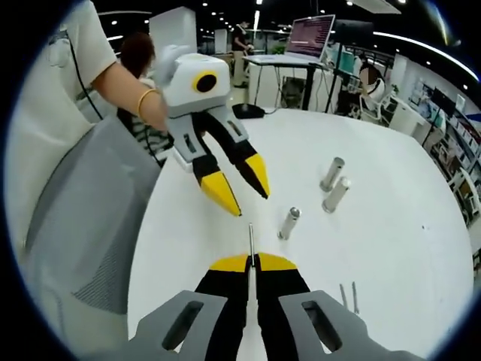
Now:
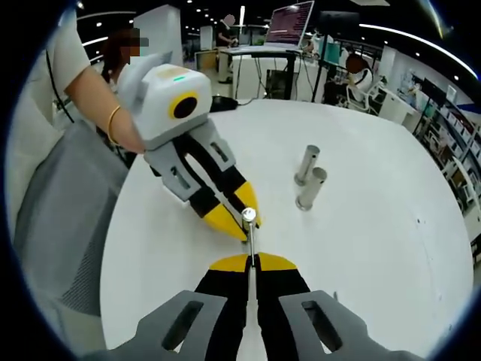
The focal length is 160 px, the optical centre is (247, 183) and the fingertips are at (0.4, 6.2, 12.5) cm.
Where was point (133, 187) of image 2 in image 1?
[164, 188]
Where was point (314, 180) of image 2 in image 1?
[339, 186]
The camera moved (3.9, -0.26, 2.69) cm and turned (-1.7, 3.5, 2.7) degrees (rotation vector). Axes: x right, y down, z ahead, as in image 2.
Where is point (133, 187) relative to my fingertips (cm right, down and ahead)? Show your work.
In image 1: (164, 188)
Lens distortion: too large to triangulate
Depth by eye ≈ 23.1 cm
Right of the camera ≈ -20.3 cm
Down from the camera ≈ 0.7 cm
From the fingertips = (right, down, depth) − fingertips = (-20.3, 0.7, 23.1) − (0.4, 6.2, 12.5) = (-20.7, -5.5, 10.6) cm
Between the fingers? no
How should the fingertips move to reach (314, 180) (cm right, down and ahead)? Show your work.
In image 1: (339, 186)
Lens distortion: too large to triangulate
Depth by eye ≈ 17.0 cm
Right of the camera ≈ 7.6 cm
Down from the camera ≈ -0.4 cm
From the fingertips = (right, down, depth) − fingertips = (7.6, -0.4, 17.0) − (0.4, 6.2, 12.5) = (7.2, -6.6, 4.5) cm
Between the fingers? no
